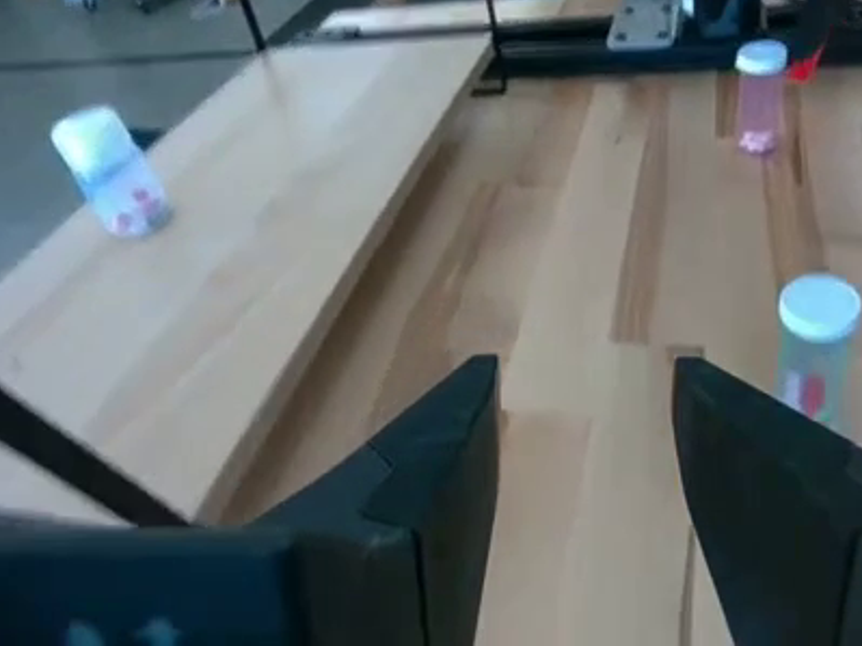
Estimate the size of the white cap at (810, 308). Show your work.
Real size ≈ 2.6 cm
Opposite edges: (778, 308), (860, 308)
Apparent size = 860 − 778 = 82 px
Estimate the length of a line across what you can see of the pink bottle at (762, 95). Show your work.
Real size ≈ 6.6 cm
Opposite edges: (762, 42), (762, 154)
Apparent size = 154 − 42 = 112 px
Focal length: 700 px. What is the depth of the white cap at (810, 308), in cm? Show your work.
Distance from the camera = focal length × real size / apparent size = 700 × 2.6 / 82 = 22.2 cm
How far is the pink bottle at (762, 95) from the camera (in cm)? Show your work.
Distance from the camera = focal length × real size / apparent size = 700 × 6.6 / 112 = 41.2 cm
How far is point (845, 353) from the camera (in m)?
0.241
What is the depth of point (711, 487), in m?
0.088
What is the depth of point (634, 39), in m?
0.521
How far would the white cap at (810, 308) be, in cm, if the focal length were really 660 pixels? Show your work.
Distance from the camera = focal length × real size / apparent size = 660 × 2.6 / 82 = 20.9 cm
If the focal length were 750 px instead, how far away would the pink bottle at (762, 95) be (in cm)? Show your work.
Distance from the camera = focal length × real size / apparent size = 750 × 6.6 / 112 = 44.2 cm
